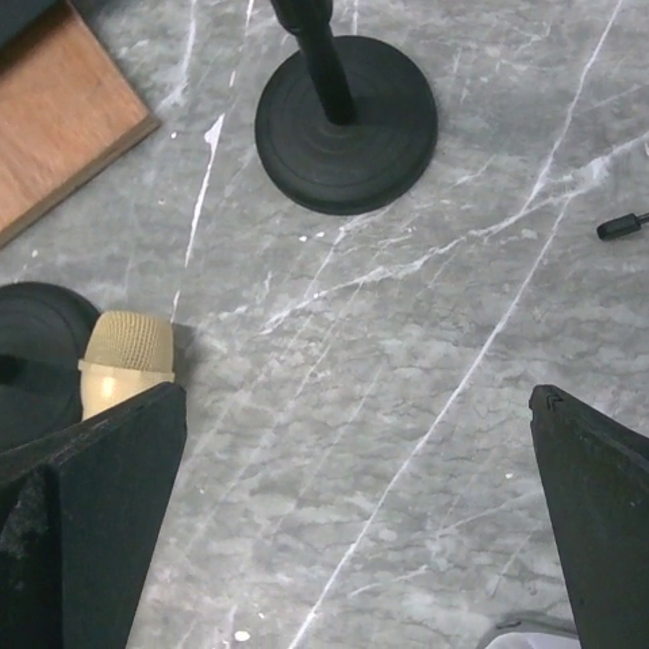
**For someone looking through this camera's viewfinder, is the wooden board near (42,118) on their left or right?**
left

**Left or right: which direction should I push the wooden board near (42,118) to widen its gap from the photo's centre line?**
left

